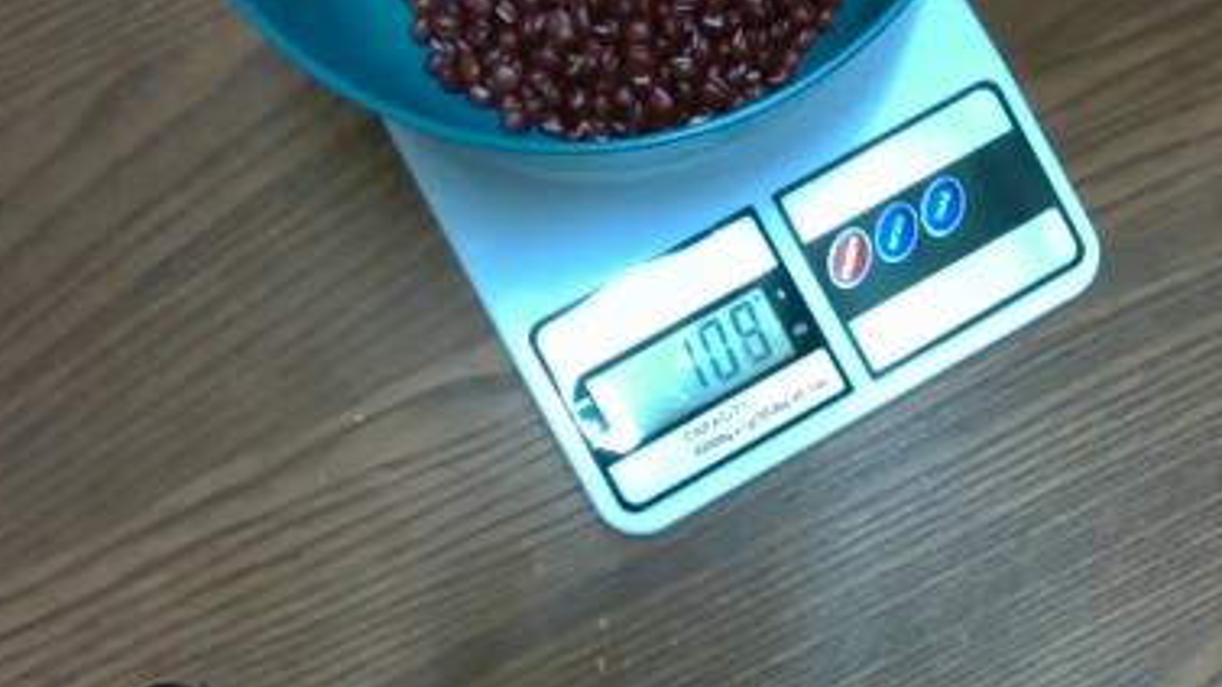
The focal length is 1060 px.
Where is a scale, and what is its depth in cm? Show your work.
Position in the image: (747, 277)
Edge pixels: (502, 340), (1005, 70)
Span in pixels = sqrt((1005 - 502)^2 + (340 - 70)^2) = 571 px
True span ≈ 15.1 cm
Depth = focal length * true span / span in pixels = 1060 * 15.1 / 571 = 28.0 cm
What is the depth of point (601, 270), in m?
0.274
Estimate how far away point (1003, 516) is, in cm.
28.9
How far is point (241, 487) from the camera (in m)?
0.288
